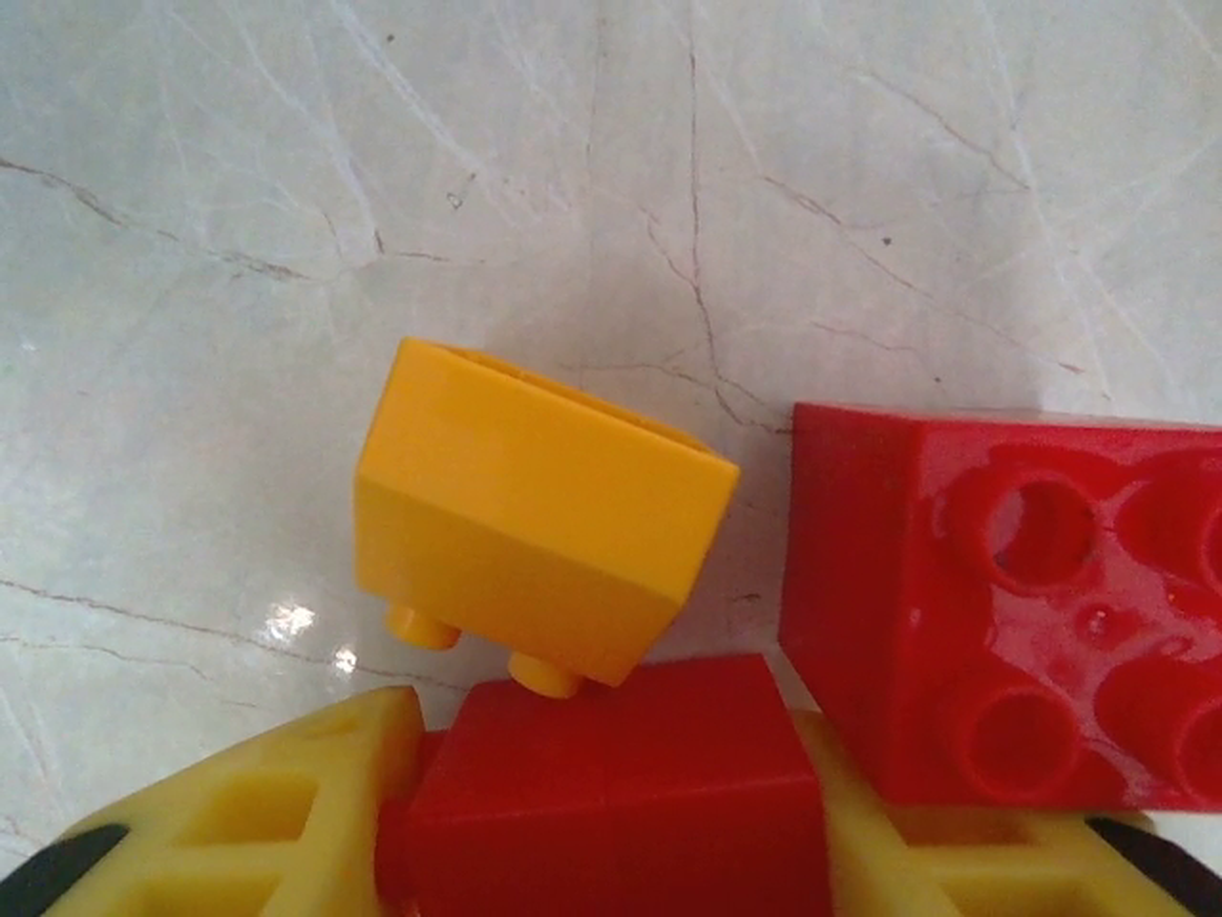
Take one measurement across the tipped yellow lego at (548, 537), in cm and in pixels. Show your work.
Physical size: about 3.1 cm
Opposite edges: (357, 463), (689, 593)
Size in pixels = sqrt((689 - 357)^2 + (593 - 463)^2) = 357 px
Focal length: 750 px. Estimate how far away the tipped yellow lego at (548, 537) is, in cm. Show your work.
Distance from the camera = focal length * physical size / size in pixels = 750 * 3.1 / 357 = 6.5 cm
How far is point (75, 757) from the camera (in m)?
0.102
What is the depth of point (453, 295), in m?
0.094
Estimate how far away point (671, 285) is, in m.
0.094
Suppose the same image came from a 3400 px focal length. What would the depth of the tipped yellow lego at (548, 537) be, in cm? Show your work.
Distance from the camera = focal length * physical size / size in pixels = 3400 * 3.1 / 357 = 29.5 cm
